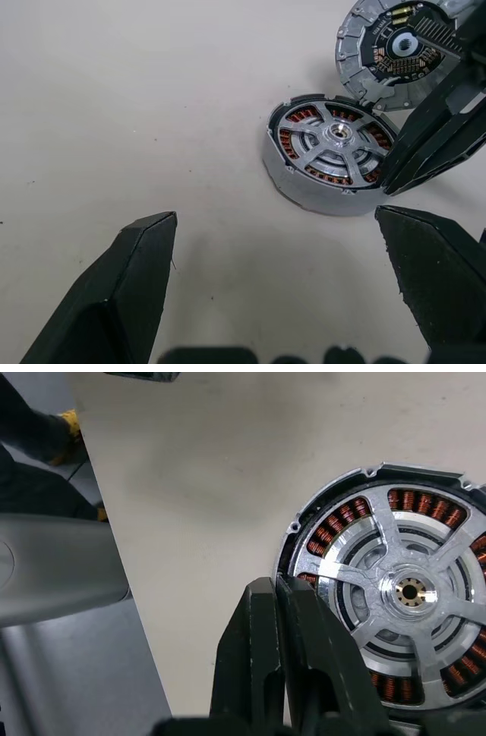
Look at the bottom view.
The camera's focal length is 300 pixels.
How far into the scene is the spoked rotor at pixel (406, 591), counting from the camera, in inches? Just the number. 4.3
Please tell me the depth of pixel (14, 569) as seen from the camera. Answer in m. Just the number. 0.236
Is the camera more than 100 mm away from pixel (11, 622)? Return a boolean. true
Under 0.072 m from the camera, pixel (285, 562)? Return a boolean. false
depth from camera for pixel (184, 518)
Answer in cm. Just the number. 14.2
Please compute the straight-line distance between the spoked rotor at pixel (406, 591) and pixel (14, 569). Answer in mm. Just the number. 276
